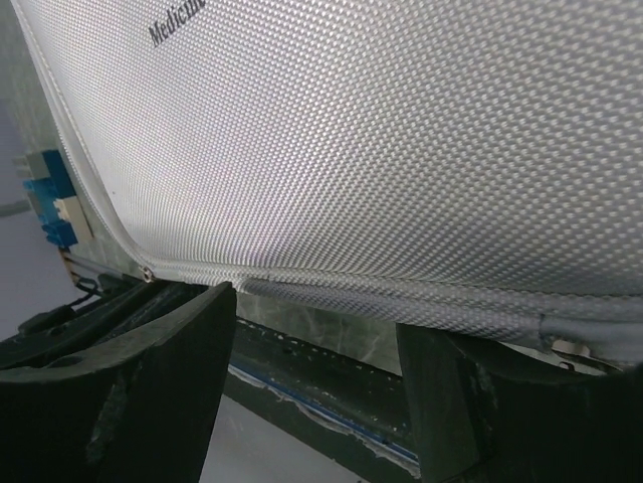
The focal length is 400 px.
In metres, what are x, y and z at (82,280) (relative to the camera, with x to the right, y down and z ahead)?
(-0.364, 0.060, 0.577)

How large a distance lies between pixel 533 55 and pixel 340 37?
1.54 inches

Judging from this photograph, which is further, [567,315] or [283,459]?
[283,459]

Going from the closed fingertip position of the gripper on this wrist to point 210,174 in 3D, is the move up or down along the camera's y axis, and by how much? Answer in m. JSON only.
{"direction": "up", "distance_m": 0.040}

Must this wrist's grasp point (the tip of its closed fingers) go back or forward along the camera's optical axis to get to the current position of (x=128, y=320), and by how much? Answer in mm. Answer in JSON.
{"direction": "forward", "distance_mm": 68}

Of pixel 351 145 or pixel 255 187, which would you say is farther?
pixel 255 187

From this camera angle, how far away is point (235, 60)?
4.04 inches

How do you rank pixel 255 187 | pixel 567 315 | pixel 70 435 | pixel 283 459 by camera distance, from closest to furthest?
pixel 70 435, pixel 567 315, pixel 255 187, pixel 283 459

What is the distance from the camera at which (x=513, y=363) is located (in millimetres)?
72

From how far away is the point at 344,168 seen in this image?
0.316ft

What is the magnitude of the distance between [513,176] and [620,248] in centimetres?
2.3

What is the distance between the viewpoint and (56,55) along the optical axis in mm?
159

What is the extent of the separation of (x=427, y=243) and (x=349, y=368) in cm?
20.5

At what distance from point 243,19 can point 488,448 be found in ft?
0.349

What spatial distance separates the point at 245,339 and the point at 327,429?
0.107 m

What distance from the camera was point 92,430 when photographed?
6.1cm

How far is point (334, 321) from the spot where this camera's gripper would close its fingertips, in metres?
0.125

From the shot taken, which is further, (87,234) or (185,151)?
(87,234)

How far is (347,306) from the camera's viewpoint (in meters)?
0.114

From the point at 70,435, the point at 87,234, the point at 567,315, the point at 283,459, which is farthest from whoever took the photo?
the point at 87,234

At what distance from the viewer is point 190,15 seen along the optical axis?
0.353ft

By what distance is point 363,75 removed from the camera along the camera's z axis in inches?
3.34

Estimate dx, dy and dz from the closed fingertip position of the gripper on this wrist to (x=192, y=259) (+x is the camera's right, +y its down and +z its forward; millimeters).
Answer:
(-51, -10, 12)

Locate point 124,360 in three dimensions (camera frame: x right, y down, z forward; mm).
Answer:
(-38, 23, 73)

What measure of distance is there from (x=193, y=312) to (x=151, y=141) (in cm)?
7.2

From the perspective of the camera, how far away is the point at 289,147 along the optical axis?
0.104m

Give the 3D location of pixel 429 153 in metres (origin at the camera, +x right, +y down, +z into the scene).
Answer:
(0.021, -0.018, 0.083)
